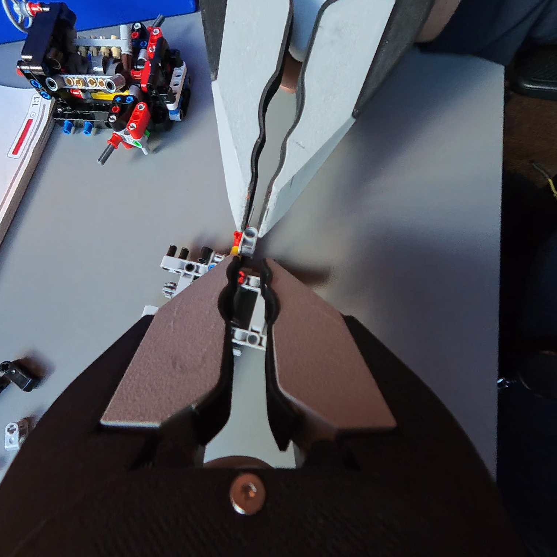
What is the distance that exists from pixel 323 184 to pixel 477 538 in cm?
19.7

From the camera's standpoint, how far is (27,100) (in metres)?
0.21

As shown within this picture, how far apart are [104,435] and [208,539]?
1.22 inches

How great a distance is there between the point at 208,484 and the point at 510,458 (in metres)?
0.27

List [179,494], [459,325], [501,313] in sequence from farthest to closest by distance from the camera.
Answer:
[501,313], [459,325], [179,494]

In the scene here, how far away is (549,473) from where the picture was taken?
0.685 feet

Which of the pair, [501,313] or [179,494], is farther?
[501,313]

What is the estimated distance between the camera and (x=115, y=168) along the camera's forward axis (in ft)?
0.68

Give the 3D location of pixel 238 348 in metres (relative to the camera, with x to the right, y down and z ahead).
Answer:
(-0.026, 0.042, 0.174)

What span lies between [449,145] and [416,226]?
0.231ft

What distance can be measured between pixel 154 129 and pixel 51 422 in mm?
214

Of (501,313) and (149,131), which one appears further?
(501,313)

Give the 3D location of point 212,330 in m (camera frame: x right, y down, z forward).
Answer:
(-0.021, 0.016, 0.087)

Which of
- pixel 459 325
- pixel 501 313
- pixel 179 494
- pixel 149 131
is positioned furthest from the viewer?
pixel 501 313

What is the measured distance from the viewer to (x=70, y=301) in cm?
17.9

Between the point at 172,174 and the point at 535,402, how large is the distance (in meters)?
0.29

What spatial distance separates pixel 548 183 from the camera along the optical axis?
35.4cm

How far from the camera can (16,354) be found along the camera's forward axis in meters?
0.17

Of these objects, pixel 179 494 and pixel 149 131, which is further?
pixel 149 131

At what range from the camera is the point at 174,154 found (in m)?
0.21

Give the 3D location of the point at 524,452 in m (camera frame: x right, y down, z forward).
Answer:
(0.167, 0.121, 0.221)

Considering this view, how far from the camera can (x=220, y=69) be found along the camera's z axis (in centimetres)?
12.2

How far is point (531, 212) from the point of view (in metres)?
0.33
